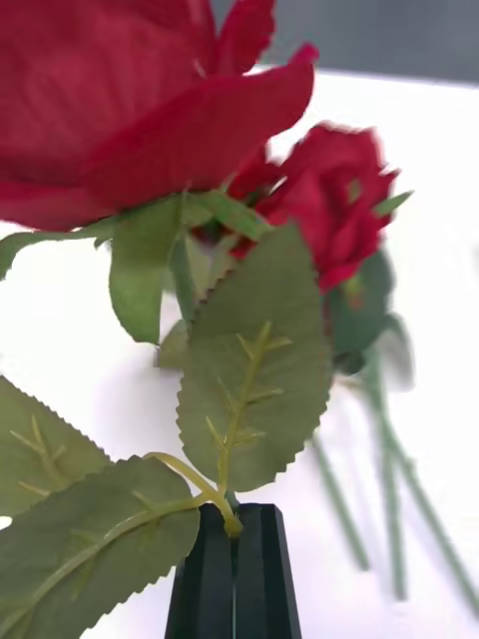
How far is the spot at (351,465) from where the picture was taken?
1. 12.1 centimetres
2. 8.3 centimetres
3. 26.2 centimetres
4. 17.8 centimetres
3
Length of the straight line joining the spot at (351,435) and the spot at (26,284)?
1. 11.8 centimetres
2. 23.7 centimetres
2
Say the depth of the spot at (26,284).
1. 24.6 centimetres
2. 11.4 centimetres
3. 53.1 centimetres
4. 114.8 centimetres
1
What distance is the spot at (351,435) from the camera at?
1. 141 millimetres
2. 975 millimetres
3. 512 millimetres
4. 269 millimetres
4
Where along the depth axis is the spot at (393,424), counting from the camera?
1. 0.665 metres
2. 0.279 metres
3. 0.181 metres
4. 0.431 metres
2
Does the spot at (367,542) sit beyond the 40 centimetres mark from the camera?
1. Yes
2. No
2
